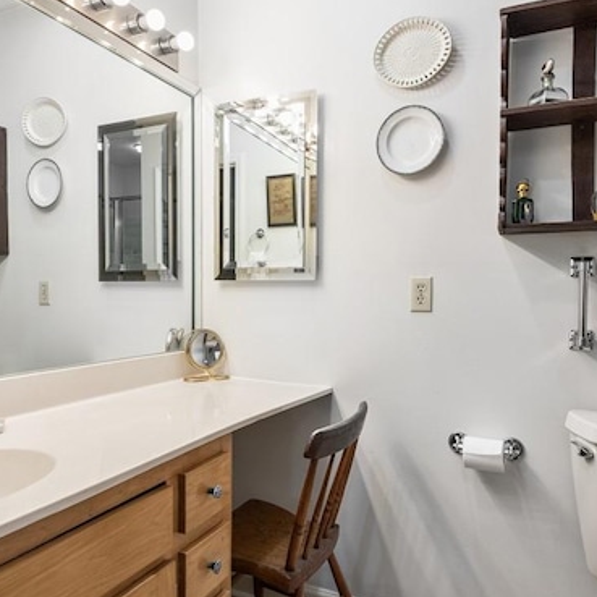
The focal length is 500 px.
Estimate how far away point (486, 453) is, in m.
1.46
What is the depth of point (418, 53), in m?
1.60
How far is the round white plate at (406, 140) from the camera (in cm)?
161.3
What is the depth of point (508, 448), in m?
1.50
